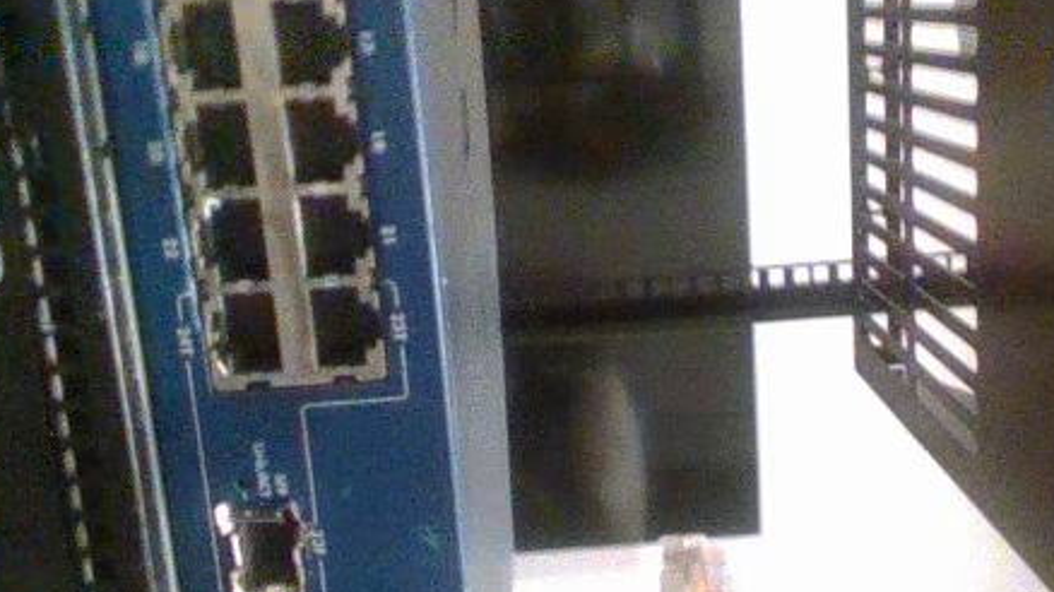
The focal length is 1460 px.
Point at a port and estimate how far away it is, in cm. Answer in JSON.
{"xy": [347, 321], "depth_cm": 22.5}
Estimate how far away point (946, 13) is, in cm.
48.8
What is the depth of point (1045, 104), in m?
0.400
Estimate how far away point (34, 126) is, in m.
0.202
